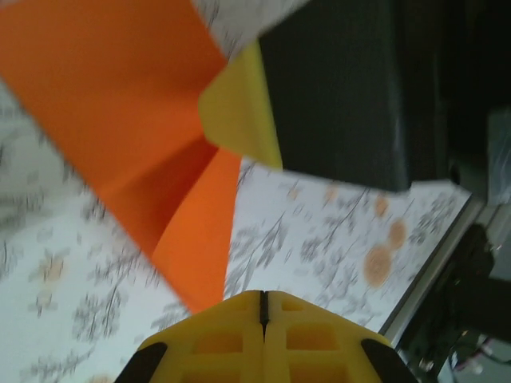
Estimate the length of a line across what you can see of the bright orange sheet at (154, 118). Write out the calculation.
Actual span ≈ 10.5 cm
Edges: (83, 176), (225, 62)
Span in the image = √((225 − 83)² + (176 − 62)²) = 182 px
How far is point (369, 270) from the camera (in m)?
0.279
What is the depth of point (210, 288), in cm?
19.2
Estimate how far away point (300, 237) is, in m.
0.234
